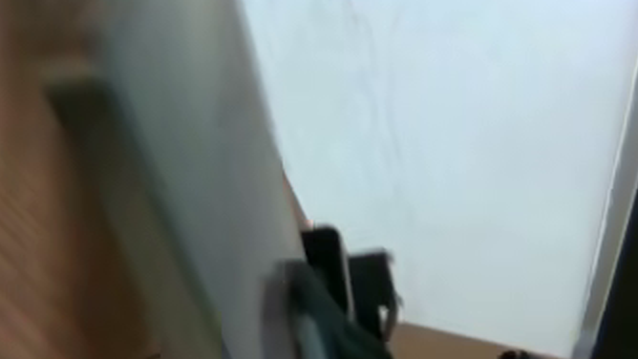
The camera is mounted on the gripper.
Measured from the camera, the spot at pixel (94,272) is 0.490 m away.
The distance between the lens and the spot at pixel (153,253) is 0.084 m.
The Euclidean distance from the spot at pixel (602,285) to the spot at pixel (552,25) measures 0.439 m.
The spot at pixel (552,25) has a depth from the camera of 0.502 m.
